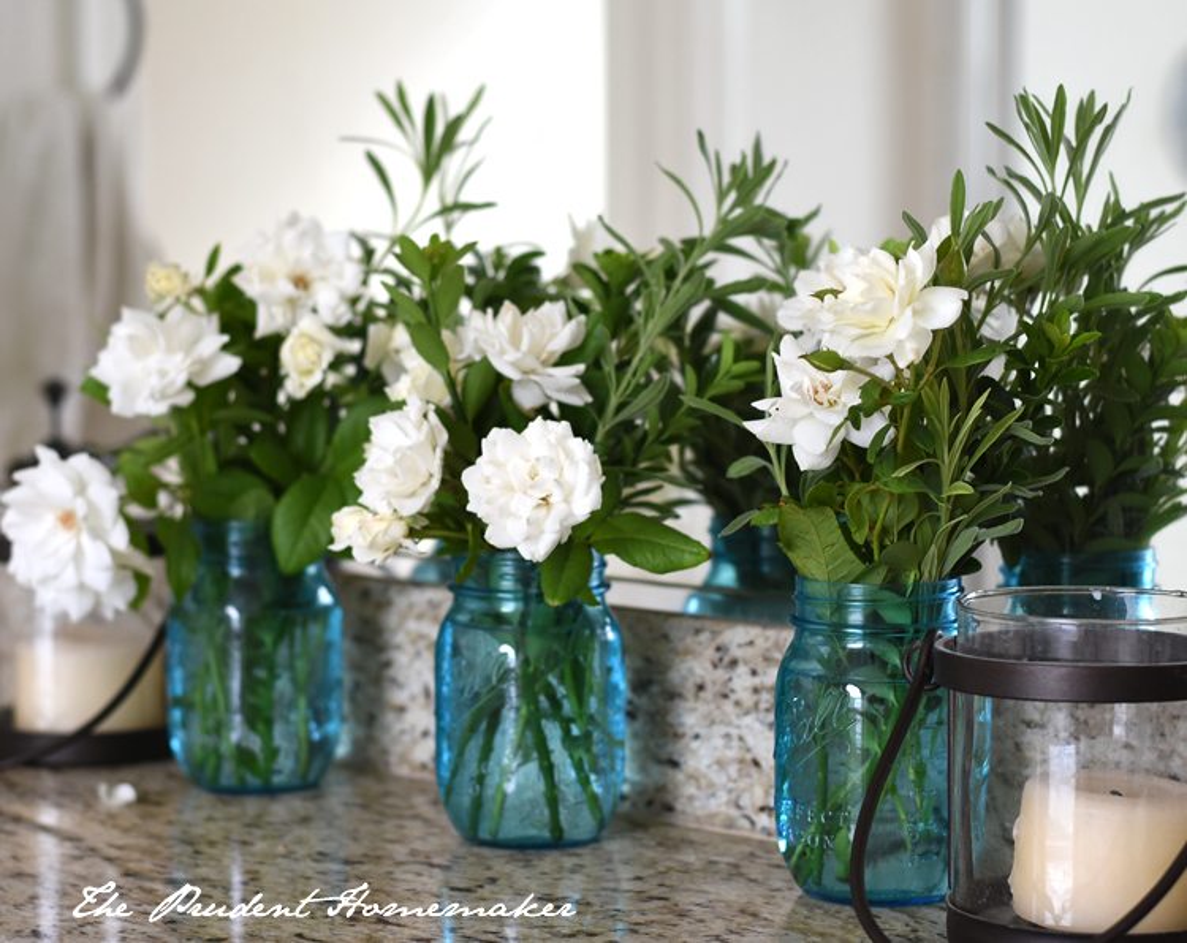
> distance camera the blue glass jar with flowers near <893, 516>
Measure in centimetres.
78.7 centimetres
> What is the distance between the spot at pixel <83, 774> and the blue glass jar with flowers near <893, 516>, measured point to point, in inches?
21.2 inches
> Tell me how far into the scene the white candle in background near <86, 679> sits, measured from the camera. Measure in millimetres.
1116 millimetres
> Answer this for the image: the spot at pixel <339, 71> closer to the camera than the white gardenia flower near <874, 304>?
No
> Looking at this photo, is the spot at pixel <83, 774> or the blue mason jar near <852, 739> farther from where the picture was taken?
The spot at pixel <83, 774>
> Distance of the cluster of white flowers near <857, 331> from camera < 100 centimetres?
Yes
